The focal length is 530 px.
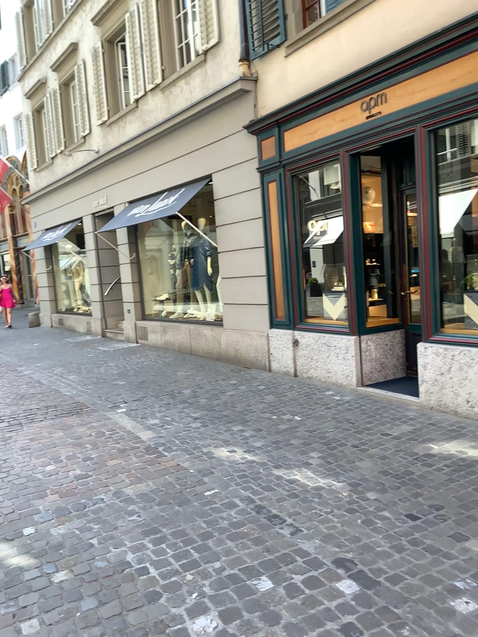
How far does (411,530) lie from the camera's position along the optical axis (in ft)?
10.0

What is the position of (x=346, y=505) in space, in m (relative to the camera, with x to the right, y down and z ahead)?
(0.68, 1.20, 3.39)

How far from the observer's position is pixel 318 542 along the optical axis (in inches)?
116

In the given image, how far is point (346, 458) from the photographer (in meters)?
4.19

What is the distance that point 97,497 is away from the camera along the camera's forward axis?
367 centimetres

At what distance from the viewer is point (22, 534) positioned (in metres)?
3.24

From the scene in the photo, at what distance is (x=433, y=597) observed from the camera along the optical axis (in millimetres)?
2455

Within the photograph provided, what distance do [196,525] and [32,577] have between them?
934mm

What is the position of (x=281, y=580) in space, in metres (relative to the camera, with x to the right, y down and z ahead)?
(0.20, 1.30, 2.62)

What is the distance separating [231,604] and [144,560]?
24.2 inches

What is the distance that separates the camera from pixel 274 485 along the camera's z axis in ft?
12.3

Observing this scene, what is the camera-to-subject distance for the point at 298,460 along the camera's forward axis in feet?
13.8

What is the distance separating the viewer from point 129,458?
4.44 m

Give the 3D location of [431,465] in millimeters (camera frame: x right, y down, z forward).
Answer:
(1415, 1103, 3943)
